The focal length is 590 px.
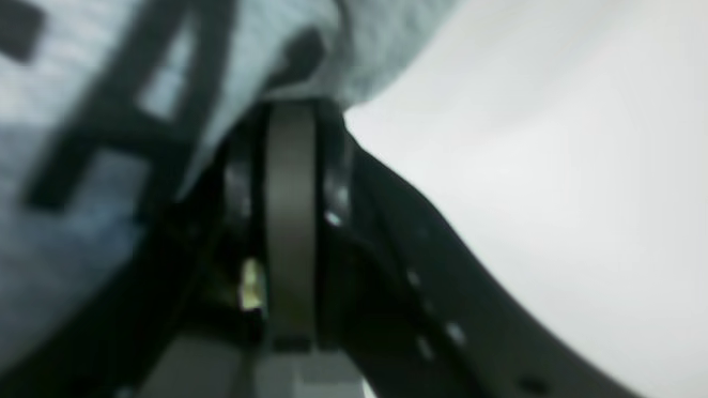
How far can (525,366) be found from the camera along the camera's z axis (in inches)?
2.38

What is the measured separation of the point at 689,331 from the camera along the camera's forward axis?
123 mm

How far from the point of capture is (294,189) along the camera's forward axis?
3.42 inches

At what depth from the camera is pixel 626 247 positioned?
121 millimetres

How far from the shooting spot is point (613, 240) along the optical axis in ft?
0.396

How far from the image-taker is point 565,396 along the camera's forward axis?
0.188ft

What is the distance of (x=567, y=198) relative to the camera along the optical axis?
4.69 inches

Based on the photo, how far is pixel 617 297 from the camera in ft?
0.399
